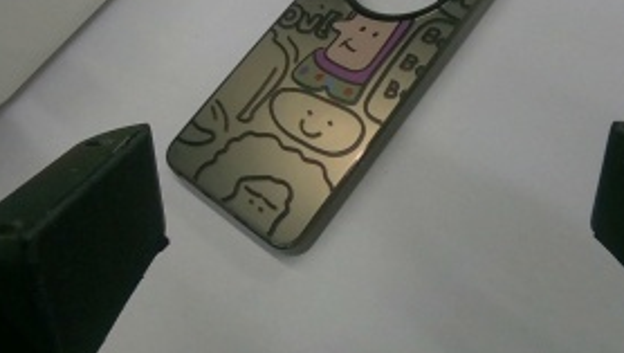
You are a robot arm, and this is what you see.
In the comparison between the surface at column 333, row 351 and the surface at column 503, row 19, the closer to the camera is the surface at column 333, row 351.
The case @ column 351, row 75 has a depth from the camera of 0.20 m.
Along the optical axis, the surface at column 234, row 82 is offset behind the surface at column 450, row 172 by 0.04 m.
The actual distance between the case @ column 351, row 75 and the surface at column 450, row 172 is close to 0.06 m.
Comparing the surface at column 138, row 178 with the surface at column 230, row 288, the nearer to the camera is the surface at column 138, row 178.
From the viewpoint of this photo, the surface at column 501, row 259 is 0.16 m away.
